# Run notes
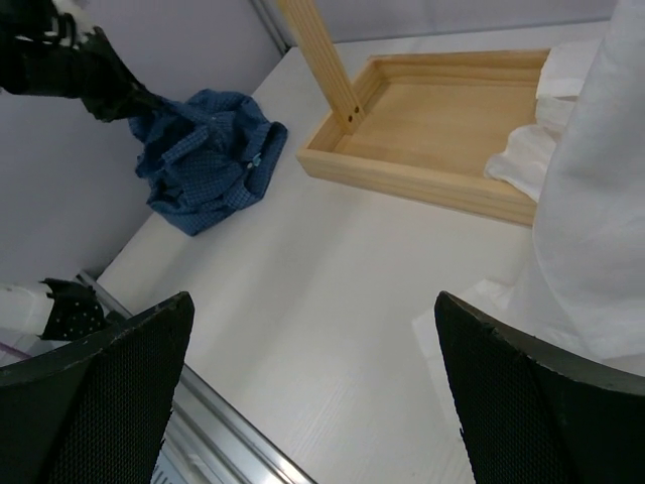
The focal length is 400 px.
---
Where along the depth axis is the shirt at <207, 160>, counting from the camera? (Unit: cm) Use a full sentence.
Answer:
The z-distance from the camera to the shirt at <207, 160> is 68.4 centimetres.
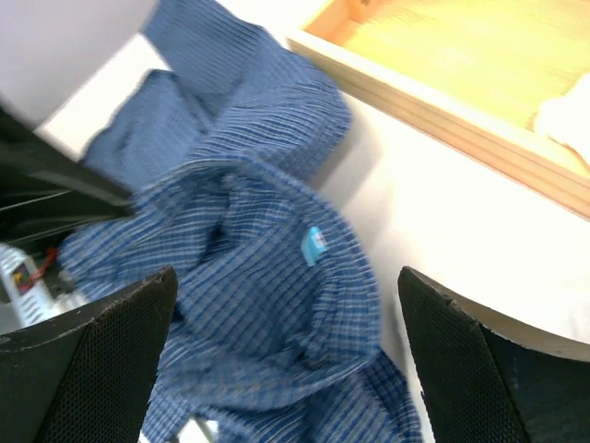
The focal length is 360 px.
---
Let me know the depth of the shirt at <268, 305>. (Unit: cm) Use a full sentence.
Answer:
From where the picture was taken, the shirt at <268, 305> is about 26.9 centimetres away.
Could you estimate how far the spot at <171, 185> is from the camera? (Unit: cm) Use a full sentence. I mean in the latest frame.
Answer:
Seen from the camera, the spot at <171, 185> lies at a depth of 22.6 centimetres.
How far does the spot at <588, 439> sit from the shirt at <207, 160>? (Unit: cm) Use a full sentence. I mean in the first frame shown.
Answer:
In the real scene, the shirt at <207, 160> and the spot at <588, 439> are separated by 68.9 centimetres, point to point.
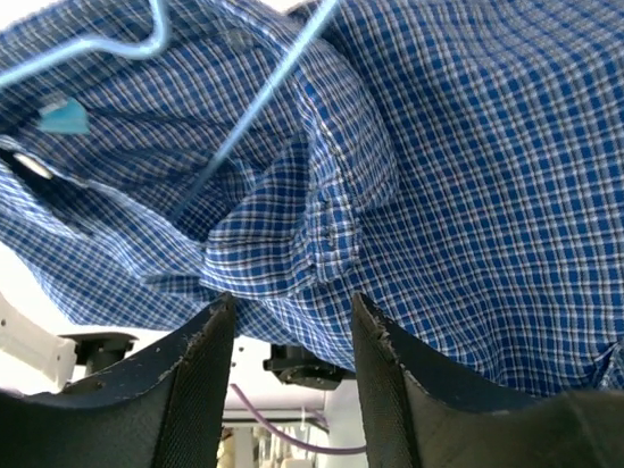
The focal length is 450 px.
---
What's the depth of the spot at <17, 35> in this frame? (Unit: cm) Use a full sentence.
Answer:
The scene depth at the spot at <17, 35> is 17.8 centimetres.
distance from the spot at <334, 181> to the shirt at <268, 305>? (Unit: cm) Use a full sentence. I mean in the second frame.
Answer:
The Euclidean distance from the spot at <334, 181> to the shirt at <268, 305> measures 17.2 centimetres.
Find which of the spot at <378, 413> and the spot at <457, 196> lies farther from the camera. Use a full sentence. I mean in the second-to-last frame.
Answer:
Of the spot at <378, 413> and the spot at <457, 196>, the one sitting further away is the spot at <457, 196>.
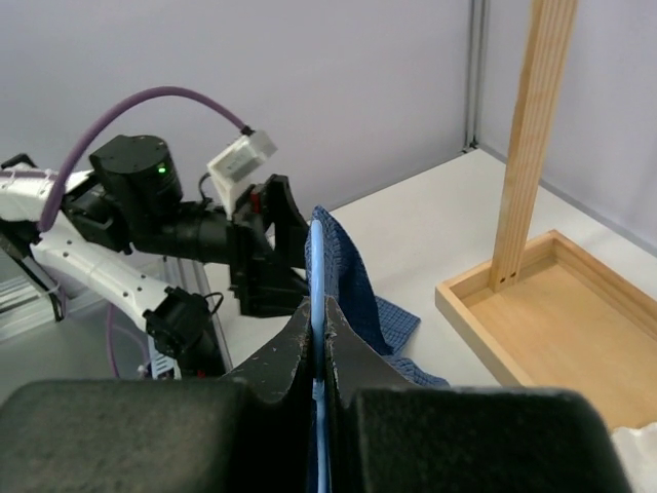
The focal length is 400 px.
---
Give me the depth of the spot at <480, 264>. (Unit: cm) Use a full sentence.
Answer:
The scene depth at the spot at <480, 264> is 65.1 centimetres.
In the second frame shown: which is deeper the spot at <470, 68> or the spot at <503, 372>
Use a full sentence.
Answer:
Of the spot at <470, 68> and the spot at <503, 372>, the camera is farther from the spot at <470, 68>.
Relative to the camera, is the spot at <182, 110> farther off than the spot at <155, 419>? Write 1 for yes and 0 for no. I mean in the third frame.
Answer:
1
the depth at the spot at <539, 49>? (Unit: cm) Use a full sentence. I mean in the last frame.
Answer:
Relative to the camera, the spot at <539, 49> sits at a depth of 39.6 centimetres.
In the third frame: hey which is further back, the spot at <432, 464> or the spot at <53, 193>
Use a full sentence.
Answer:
Of the spot at <432, 464> and the spot at <53, 193>, the more distant from the viewpoint is the spot at <53, 193>.
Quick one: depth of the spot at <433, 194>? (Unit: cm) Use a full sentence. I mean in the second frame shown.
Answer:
Measured from the camera, the spot at <433, 194> is 35.0 centimetres away.
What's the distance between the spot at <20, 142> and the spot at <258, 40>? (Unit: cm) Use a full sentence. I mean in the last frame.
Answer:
In the real scene, the spot at <20, 142> and the spot at <258, 40> are separated by 42.8 centimetres, point to point.
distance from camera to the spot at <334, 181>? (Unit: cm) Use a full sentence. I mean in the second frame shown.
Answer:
The spot at <334, 181> appears at a camera distance of 38.9 centimetres.
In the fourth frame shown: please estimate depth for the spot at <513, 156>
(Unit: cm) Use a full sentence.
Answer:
The estimated depth of the spot at <513, 156> from the camera is 48.6 centimetres.
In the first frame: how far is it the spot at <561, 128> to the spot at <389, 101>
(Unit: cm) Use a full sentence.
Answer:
The straight-line distance between the spot at <561, 128> and the spot at <389, 101> is 30.5 centimetres.
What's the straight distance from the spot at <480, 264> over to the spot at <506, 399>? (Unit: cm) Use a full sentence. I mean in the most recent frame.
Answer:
Measured in 3D, the distance from the spot at <480, 264> to the spot at <506, 399> is 66.0 centimetres.
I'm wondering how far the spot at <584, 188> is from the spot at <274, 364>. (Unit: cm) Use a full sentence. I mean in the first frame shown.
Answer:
Going straight from the spot at <274, 364> to the spot at <584, 188> covers 39.1 centimetres.
